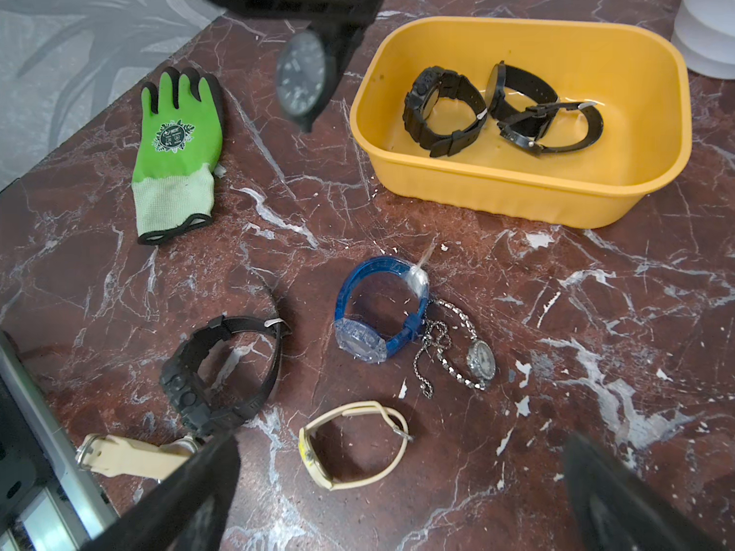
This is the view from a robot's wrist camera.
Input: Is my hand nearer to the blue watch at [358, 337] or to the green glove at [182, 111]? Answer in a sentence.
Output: It would be the blue watch.
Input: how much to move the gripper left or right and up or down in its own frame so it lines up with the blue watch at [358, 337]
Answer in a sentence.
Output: Shift 0.029 m to the left and 0.057 m down.
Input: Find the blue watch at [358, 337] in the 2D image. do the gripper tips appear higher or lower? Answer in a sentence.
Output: The gripper tips are lower in the 2D image.
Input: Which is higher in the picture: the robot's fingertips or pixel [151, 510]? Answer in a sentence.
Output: The robot's fingertips are higher in the picture.
